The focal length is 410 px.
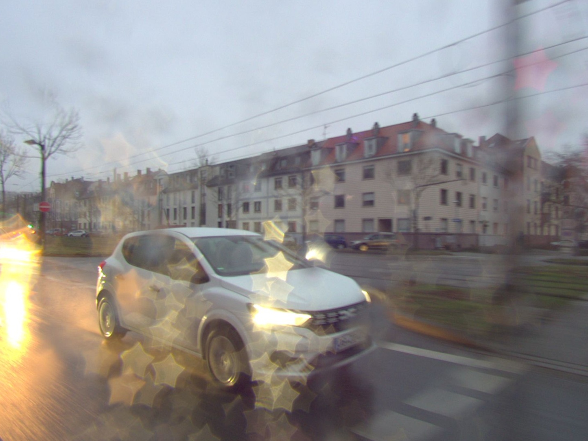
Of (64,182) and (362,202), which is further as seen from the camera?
(362,202)

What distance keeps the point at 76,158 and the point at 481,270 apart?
2238 centimetres

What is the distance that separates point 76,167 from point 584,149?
3036cm

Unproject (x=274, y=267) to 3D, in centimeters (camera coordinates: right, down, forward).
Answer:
(-25, 60, 530)

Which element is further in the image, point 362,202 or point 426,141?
point 362,202

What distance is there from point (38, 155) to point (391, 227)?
3453 cm

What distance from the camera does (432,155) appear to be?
40.7 meters

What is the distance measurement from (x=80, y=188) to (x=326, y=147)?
36.7 metres

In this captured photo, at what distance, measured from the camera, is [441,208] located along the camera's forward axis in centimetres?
4122

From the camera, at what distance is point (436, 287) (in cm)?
908

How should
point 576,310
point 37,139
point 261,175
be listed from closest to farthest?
point 576,310
point 37,139
point 261,175

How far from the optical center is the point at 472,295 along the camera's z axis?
27.2 ft

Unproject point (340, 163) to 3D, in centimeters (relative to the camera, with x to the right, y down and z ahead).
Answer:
(585, -685, 5046)

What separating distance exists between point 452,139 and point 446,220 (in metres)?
9.00

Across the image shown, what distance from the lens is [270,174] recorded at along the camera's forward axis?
58642 millimetres

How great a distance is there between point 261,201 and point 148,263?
5540 cm

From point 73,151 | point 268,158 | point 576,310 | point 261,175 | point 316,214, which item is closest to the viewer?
point 576,310

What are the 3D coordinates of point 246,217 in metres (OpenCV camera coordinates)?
(-7.26, -0.44, 62.52)

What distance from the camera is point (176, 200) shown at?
7882cm

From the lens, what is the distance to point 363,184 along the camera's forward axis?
46.8m

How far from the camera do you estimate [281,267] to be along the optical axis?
530cm

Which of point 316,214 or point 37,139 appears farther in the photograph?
point 316,214

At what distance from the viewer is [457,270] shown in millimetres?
14753
